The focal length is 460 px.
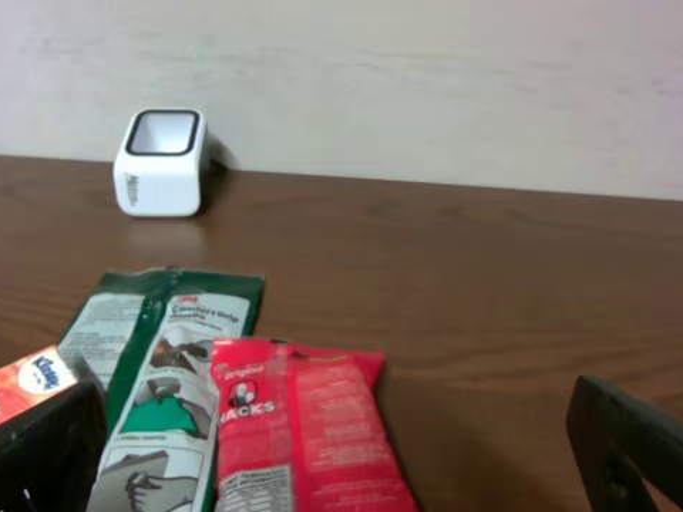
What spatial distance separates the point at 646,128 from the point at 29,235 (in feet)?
2.321

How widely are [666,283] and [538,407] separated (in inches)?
9.29

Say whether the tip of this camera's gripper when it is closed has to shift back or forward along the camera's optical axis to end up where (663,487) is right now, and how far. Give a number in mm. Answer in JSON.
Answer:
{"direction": "back", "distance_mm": 23}

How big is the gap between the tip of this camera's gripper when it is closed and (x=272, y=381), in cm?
17.8

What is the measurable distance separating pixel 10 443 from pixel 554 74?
1.996 ft

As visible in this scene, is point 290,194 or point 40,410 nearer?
point 40,410

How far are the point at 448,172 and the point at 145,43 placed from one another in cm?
40.4

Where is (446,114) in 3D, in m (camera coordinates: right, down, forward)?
(0.128, -0.174, 0.569)

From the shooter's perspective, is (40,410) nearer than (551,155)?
Yes

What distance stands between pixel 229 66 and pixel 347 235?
0.839ft

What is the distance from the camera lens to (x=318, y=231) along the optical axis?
0.486m

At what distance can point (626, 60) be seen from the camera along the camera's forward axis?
1.741 ft

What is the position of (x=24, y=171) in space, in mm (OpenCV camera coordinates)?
(-402, -107, 569)

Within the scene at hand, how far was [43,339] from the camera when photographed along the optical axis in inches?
12.97

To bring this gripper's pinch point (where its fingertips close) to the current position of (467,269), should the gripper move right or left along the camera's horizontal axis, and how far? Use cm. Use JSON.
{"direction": "right", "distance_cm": 12.2}

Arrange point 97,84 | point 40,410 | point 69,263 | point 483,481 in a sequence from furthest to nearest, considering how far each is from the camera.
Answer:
point 97,84
point 69,263
point 483,481
point 40,410

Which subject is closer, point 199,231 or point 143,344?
point 143,344

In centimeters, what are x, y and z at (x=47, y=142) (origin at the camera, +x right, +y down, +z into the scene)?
(-39.5, -15.2, 60.3)

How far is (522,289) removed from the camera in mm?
420

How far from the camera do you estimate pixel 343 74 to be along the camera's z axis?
547mm

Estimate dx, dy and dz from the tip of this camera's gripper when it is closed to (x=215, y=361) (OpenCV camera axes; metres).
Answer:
(-0.078, 0.033, 0.199)

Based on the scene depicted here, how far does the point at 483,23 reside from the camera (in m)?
0.515

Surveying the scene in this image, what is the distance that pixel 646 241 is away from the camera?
51.7 cm

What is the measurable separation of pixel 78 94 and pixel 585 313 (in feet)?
2.030

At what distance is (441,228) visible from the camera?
509 mm

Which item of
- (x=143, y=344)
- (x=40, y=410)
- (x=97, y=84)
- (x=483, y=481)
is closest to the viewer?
(x=40, y=410)

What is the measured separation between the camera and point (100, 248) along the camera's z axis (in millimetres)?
434
